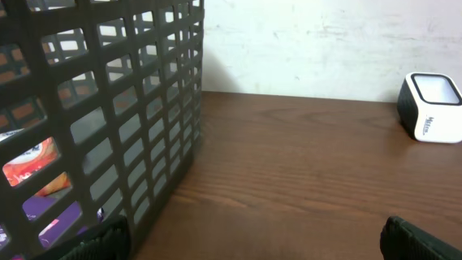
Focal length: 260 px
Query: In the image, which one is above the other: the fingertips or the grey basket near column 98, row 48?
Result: the grey basket near column 98, row 48
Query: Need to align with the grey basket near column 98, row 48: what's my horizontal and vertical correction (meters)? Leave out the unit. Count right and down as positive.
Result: [-0.086, -0.052]
